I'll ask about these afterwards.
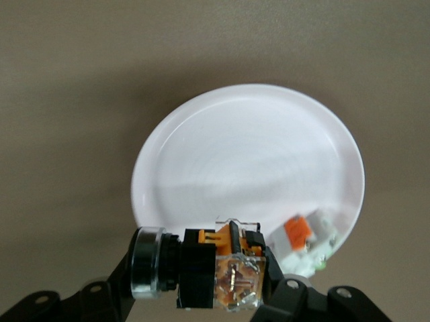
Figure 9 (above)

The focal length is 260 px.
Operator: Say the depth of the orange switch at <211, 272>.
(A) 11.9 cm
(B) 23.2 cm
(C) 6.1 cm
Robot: (A) 11.9 cm
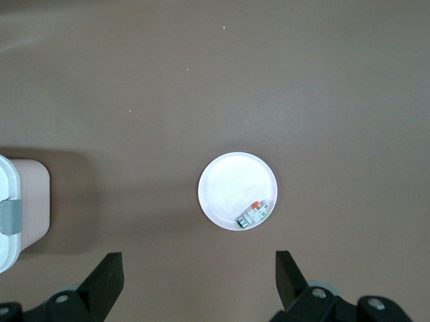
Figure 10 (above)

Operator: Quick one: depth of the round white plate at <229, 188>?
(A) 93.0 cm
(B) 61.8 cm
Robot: (B) 61.8 cm
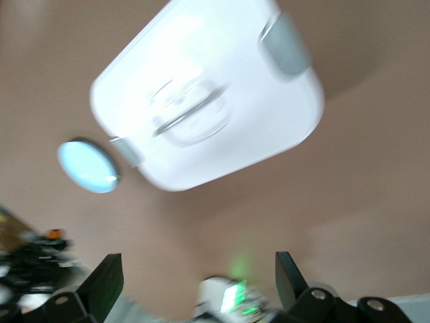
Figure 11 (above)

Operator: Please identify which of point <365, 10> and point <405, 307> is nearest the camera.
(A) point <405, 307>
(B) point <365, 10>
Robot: (B) point <365, 10>
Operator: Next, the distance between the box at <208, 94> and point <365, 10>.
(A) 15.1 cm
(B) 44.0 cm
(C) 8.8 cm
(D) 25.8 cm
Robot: (D) 25.8 cm
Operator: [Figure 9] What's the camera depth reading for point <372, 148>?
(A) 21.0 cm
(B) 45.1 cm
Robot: (A) 21.0 cm
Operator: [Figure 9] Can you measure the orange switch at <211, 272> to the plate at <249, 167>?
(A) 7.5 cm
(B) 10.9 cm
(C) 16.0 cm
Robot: (B) 10.9 cm
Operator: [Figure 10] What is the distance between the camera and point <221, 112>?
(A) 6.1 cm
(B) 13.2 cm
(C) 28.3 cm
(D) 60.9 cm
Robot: (D) 60.9 cm
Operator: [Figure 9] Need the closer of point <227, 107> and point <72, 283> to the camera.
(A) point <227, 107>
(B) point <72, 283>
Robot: (A) point <227, 107>
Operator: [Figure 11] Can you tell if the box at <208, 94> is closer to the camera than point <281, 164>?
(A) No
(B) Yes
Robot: (B) Yes
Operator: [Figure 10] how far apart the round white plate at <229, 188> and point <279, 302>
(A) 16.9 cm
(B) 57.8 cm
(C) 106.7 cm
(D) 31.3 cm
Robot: (D) 31.3 cm
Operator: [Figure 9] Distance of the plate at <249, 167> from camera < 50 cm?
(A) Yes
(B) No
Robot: (A) Yes
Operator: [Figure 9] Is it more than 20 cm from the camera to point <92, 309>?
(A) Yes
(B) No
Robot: (B) No
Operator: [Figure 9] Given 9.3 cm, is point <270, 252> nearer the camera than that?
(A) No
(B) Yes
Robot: (A) No
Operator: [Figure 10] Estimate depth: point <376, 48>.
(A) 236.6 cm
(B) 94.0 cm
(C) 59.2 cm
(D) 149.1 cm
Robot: (C) 59.2 cm
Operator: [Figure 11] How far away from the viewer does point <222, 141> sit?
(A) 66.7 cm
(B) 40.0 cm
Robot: (B) 40.0 cm
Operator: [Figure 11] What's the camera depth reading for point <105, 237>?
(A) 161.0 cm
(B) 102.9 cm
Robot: (B) 102.9 cm
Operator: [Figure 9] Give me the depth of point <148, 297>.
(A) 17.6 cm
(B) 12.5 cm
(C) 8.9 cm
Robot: (B) 12.5 cm
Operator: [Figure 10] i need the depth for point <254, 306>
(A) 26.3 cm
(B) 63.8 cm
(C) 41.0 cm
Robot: (B) 63.8 cm
